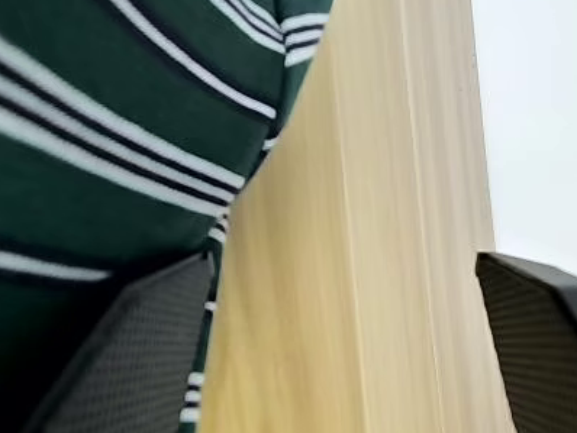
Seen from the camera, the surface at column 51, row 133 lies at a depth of 80 millimetres.
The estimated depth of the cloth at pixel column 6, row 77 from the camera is 77 millimetres.
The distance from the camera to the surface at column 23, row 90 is 78 millimetres.
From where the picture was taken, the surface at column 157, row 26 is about 94 millimetres away.
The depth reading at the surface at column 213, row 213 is 102 millimetres.
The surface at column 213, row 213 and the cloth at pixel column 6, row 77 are 46 millimetres apart.
